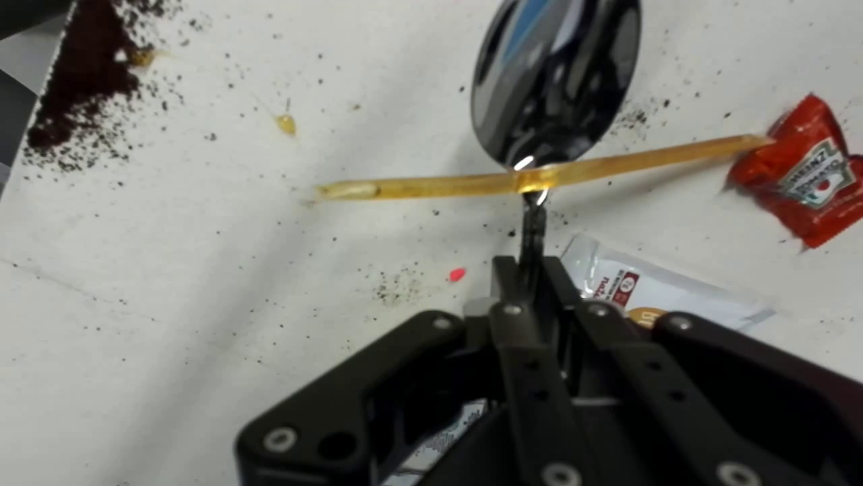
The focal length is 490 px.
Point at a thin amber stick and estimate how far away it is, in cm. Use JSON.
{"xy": [561, 174], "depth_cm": 15.1}
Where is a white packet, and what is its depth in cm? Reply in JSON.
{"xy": [612, 277], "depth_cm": 20.6}
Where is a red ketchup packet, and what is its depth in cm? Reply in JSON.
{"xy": [801, 174], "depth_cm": 18.8}
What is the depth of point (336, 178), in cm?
17.6
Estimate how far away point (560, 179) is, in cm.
15.2
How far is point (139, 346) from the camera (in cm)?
20.3
